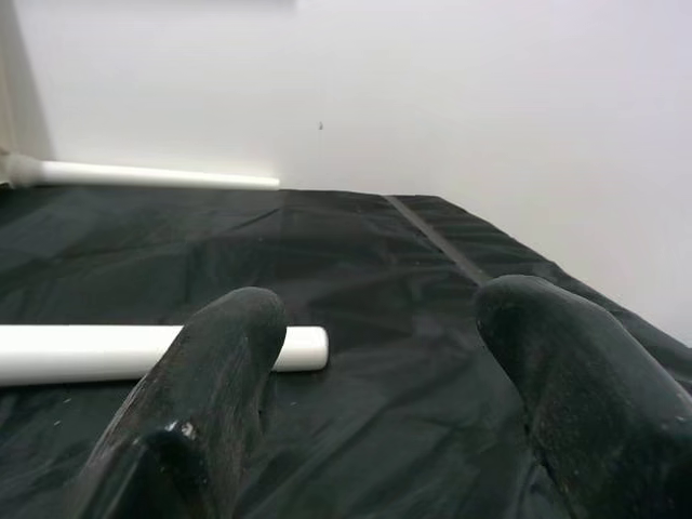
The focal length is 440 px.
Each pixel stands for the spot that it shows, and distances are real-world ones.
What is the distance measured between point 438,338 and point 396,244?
20.3cm

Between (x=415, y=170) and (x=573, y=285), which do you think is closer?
(x=573, y=285)

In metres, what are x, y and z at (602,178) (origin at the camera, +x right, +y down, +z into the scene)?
(0.493, -0.135, 0.836)

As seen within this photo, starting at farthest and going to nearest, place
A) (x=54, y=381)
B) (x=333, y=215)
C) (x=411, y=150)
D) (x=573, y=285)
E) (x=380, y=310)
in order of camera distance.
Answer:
(x=411, y=150) → (x=333, y=215) → (x=573, y=285) → (x=380, y=310) → (x=54, y=381)

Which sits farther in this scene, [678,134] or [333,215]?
[678,134]

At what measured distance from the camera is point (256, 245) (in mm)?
440

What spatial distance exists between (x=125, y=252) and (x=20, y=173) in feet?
1.275

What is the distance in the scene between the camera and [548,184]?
825 millimetres

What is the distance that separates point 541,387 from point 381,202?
0.626m

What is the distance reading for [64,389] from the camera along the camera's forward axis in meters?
0.224

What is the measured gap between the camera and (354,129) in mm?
741

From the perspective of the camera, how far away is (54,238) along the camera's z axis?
0.418 m

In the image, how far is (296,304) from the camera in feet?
1.063

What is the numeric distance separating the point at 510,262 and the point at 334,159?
1.265ft

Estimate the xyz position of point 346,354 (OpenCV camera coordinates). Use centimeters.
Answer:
(0.1, 6.4, 26.8)

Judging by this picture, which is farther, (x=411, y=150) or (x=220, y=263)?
(x=411, y=150)

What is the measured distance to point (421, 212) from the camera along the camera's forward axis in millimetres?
663

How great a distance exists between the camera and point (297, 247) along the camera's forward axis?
45.1cm

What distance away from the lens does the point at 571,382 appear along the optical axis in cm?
6.7

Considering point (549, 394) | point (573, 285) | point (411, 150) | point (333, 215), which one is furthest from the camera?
point (411, 150)

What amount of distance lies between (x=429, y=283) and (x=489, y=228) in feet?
0.830

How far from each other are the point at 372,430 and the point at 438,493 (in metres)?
0.041

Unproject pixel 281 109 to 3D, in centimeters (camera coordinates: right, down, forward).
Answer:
(-10.3, -22.7, 71.2)
